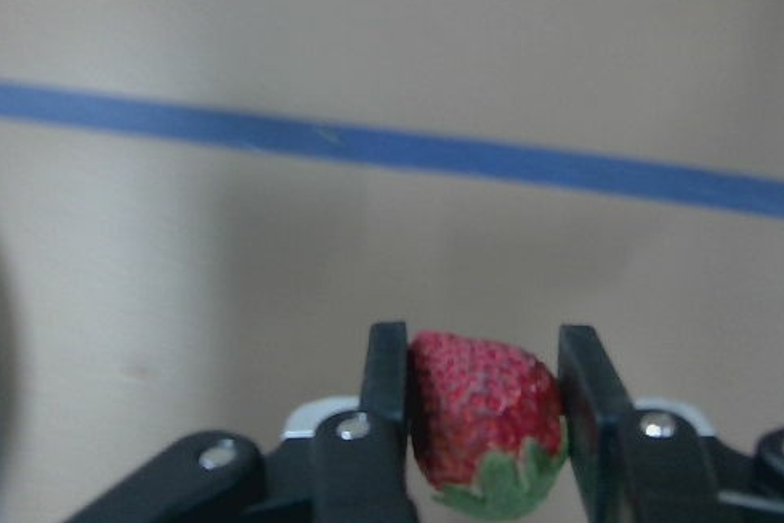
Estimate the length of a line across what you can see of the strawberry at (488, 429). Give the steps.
Real size ≈ 3.1 cm
Edge pixels: (485, 340), (492, 519)
Apparent size = sqrt((492 - 485)^2 + (519 - 340)^2) = 179 px
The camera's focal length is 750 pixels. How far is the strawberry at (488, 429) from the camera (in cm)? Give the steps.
Distance from the camera = focal length * real size / apparent size = 750 * 3.1 / 179 = 13.0 cm
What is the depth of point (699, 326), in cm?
20.8
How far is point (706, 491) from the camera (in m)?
0.096
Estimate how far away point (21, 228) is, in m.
0.212
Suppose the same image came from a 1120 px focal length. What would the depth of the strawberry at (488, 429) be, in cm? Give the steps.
Distance from the camera = focal length * real size / apparent size = 1120 * 3.1 / 179 = 19.4 cm
